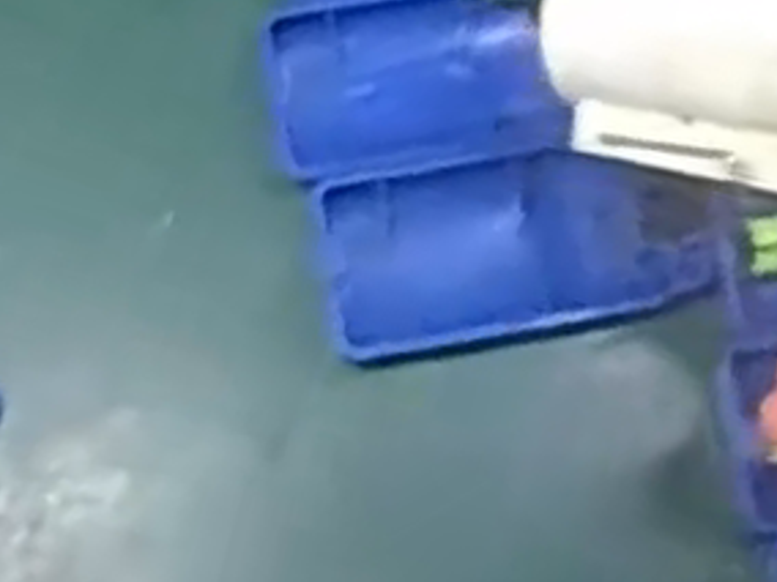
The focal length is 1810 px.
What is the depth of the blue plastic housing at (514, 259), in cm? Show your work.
Endpoints: (324, 284), (708, 221)
Real span ≈ 9.7 cm
Span in pixels = sqrt((708 - 324)^2 + (284 - 221)^2) = 389 px
Distance = focal length * real span / span in pixels = 1810 * 9.7 / 389 = 45.1 cm
